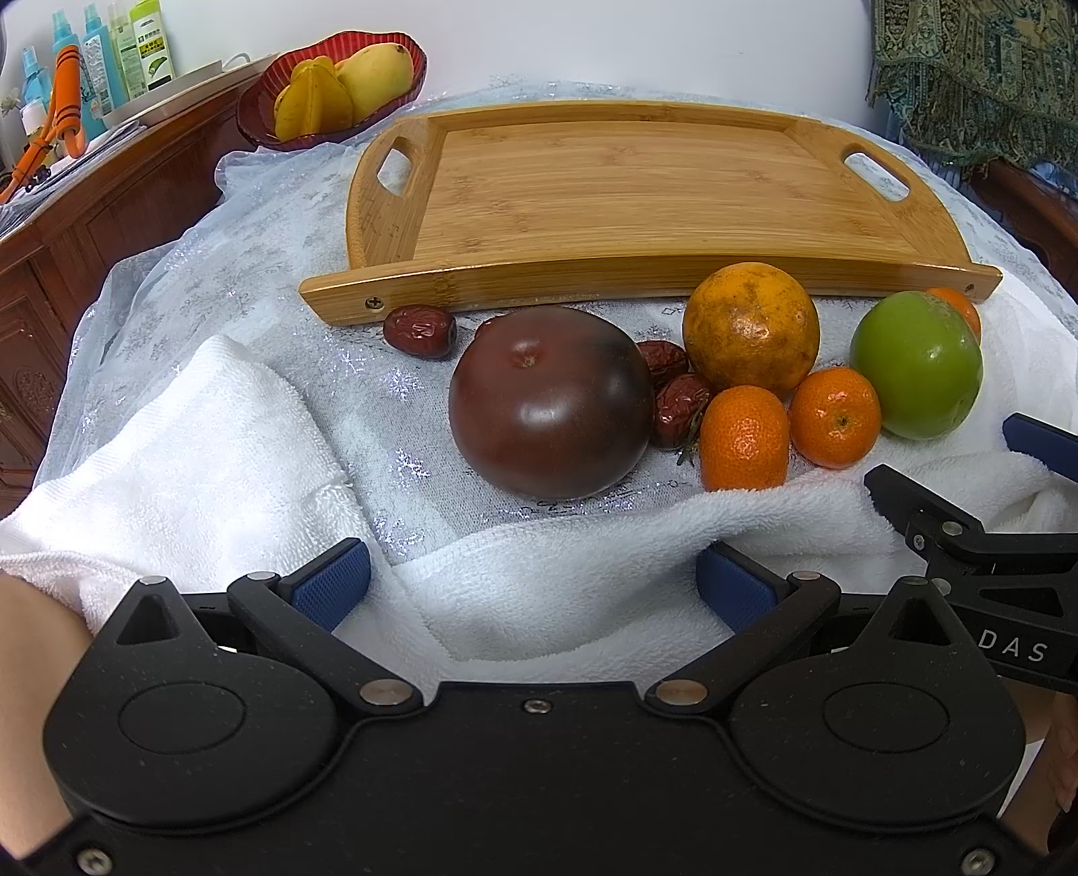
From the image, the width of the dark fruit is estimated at 6.3 centimetres.
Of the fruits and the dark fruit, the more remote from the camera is the fruits.
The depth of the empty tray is 26.3 centimetres.
